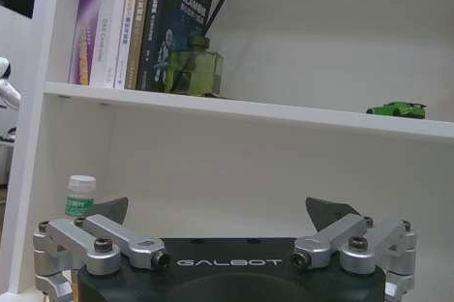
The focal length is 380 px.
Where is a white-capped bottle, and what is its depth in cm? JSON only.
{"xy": [81, 185], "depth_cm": 57.5}
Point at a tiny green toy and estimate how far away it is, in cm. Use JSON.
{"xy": [397, 107], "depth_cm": 49.9}
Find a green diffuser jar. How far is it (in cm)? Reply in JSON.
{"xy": [195, 69], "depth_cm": 66.4}
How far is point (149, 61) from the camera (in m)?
0.625
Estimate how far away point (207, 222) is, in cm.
77.1
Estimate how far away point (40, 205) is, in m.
0.639
